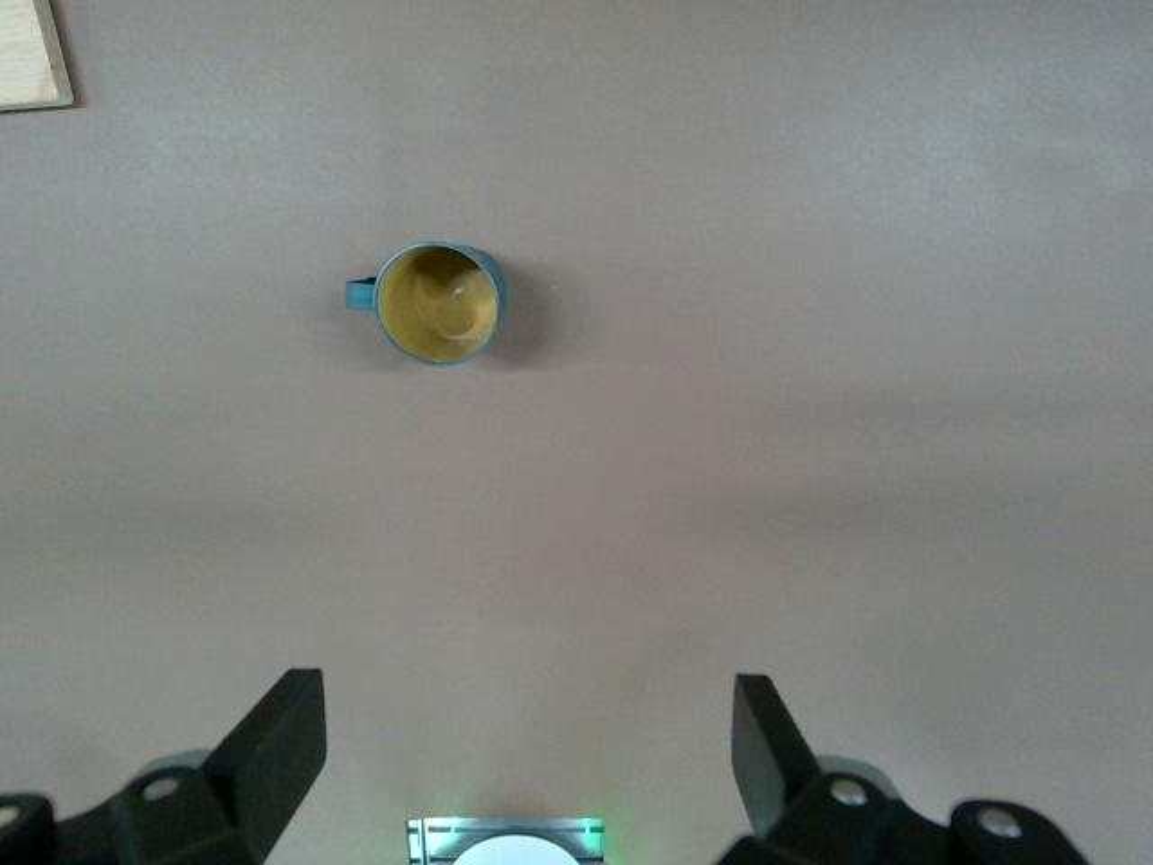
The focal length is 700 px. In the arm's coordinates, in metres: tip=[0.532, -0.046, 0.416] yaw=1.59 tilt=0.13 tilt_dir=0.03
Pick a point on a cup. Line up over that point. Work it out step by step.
Cup: at (435, 296)
Where the gripper would land: (561, 383)
Offset right in the image ≈ -0.099 m
Offset up in the image ≈ 0.071 m
Image right, in the arm's axes = (cos(yaw), sin(yaw)) = (cos(1.59), sin(1.59)) = (-0.019, 1.000)
Image up, in the arm's axes = (-sin(yaw), cos(yaw)) = (-1.000, -0.019)
Move = offset right · image right + offset up · image up = -0.099 · (-0.019, 1.000) + 0.071 · (-1.000, -0.019) = (-0.069, -0.100) m
Target = tip + move = (0.532, -0.046) + (-0.069, -0.100) = (0.463, -0.146) m
Distance to move = √((-0.069)² + (-0.100)²) = 0.121 m
Lined up already (within 0.02 m)? 0.121 ≥ 0.02, so no
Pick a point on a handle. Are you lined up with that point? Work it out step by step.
Handle: at (357, 289)
Where the gripper would land: (561, 383)
Offset right in the image ≈ -0.134 m
Offset up in the image ≈ 0.081 m
Image right, in the arm's axes = (cos(yaw), sin(yaw)) = (cos(1.59), sin(1.59)) = (-0.019, 1.000)
Image up, in the arm's axes = (-sin(yaw), cos(yaw)) = (-1.000, -0.019)
Move = offset right · image right + offset up · image up = -0.134 · (-0.019, 1.000) + 0.081 · (-1.000, -0.019) = (-0.078, -0.136) m
Target = tip + move = (0.532, -0.046) + (-0.078, -0.136) = (0.454, -0.182) m
Distance to move = √((-0.078)² + (-0.136)²) = 0.157 m
Lined up (within 0.02 m)? 0.157 ≥ 0.02, so no
